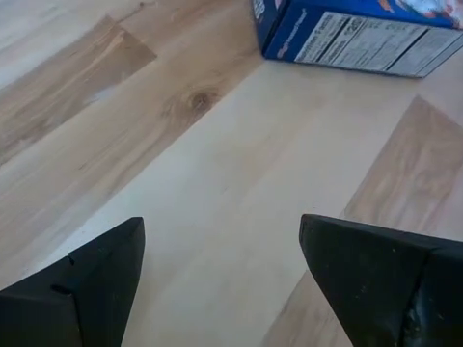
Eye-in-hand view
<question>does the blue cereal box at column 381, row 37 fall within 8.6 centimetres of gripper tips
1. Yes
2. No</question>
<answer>2.</answer>
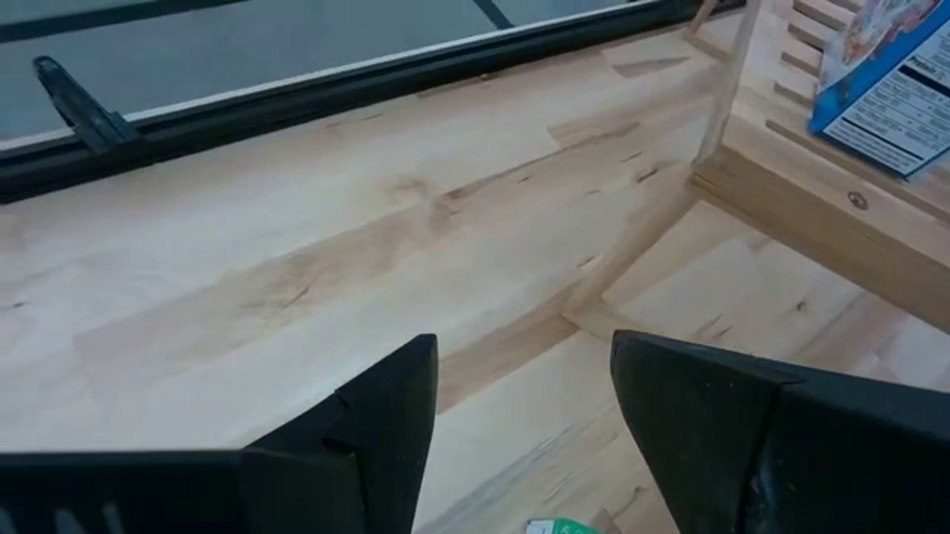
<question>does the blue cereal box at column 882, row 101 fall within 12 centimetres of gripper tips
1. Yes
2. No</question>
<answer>2.</answer>
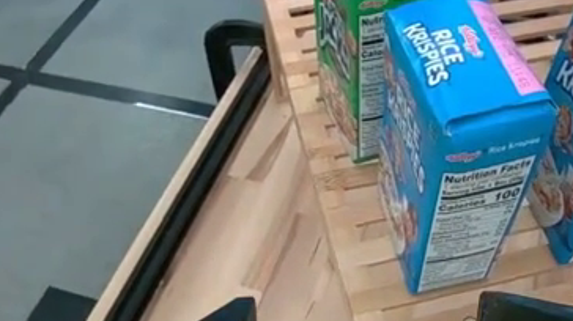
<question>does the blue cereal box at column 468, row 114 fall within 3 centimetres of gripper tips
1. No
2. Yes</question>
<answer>1.</answer>
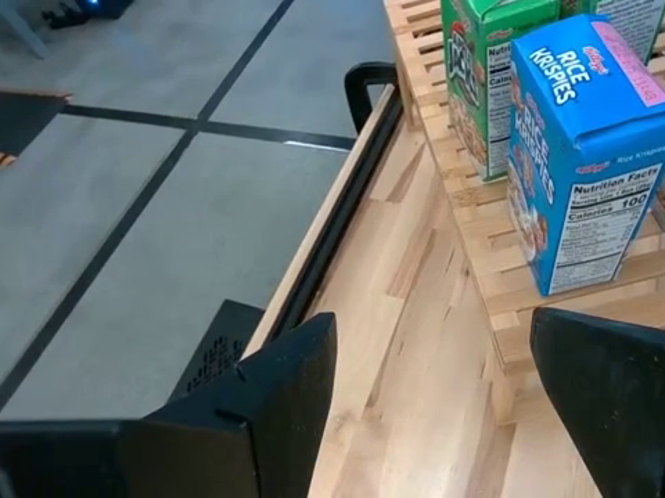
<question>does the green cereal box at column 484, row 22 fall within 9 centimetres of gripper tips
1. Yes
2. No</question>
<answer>2.</answer>
